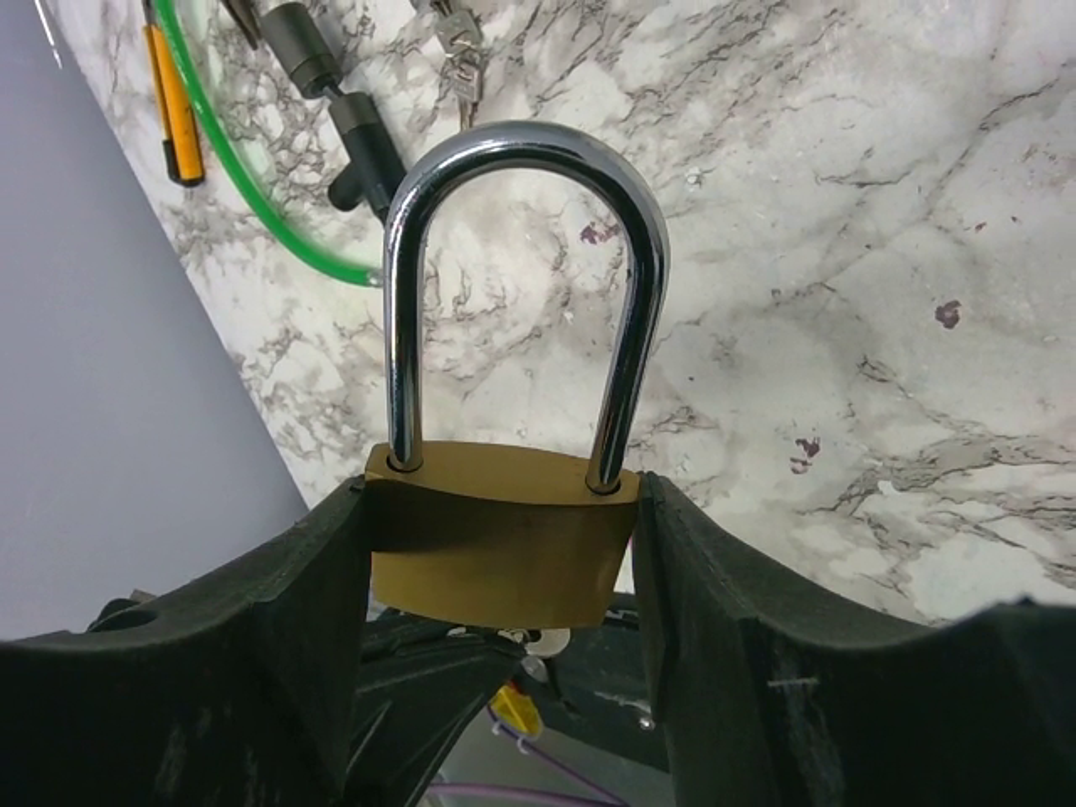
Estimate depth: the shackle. about 9.8cm
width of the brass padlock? about 4.6cm
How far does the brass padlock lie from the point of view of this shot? about 13.4cm
